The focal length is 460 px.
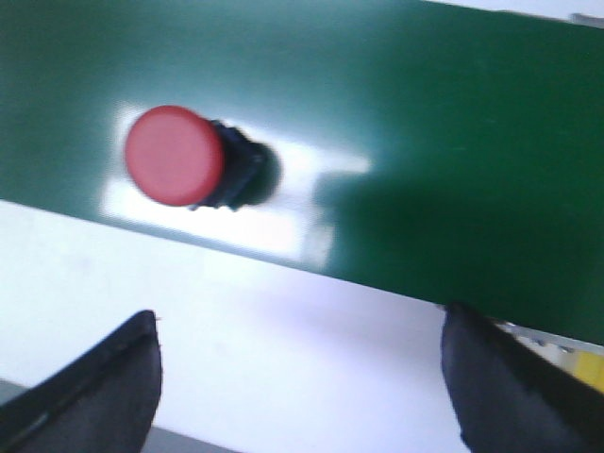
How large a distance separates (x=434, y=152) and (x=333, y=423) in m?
0.199

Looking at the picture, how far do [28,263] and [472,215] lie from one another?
304mm

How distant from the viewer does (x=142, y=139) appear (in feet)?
0.548

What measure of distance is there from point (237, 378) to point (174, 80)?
0.204m

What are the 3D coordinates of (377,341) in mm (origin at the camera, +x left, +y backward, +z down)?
(-53, -314, 85)

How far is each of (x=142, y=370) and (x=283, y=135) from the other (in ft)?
0.533

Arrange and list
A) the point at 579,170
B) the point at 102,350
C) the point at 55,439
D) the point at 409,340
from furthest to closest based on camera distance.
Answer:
the point at 409,340 → the point at 579,170 → the point at 102,350 → the point at 55,439

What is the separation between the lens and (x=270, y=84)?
0.240 m

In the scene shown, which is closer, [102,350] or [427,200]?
[102,350]

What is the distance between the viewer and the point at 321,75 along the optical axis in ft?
0.779

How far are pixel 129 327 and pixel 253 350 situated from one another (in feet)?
0.765

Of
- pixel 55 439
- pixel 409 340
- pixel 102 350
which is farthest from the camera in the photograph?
pixel 409 340

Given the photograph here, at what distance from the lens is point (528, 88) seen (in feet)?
0.744

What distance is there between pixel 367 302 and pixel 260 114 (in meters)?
0.147

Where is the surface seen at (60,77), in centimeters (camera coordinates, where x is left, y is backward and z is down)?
(12.9, -25.3, -7.4)

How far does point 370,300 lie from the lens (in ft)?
1.025

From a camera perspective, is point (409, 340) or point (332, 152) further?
point (409, 340)

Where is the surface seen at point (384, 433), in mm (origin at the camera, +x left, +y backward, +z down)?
(-58, -317, 148)

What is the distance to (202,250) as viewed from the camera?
12.74 inches

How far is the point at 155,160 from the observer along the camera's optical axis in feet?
0.547

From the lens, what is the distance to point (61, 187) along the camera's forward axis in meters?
0.257

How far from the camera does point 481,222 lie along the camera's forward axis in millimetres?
232

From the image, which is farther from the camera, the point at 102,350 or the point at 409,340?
the point at 409,340
